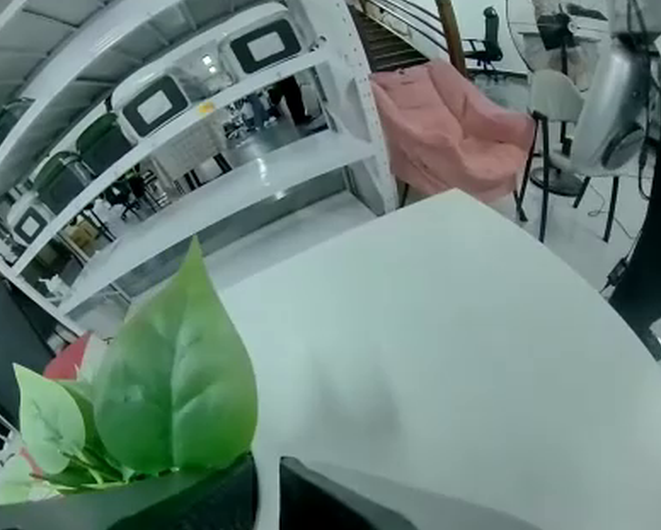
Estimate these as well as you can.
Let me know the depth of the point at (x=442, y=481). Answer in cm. It's about 13.5 cm away.
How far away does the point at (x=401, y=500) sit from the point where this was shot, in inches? Approximately 5.1 in.
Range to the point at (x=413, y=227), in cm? Roughly 35.1 cm from the viewpoint.
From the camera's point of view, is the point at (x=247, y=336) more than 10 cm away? Yes.
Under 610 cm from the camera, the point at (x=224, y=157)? Yes.
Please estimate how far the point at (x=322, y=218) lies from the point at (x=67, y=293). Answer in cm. approx 164.4 cm
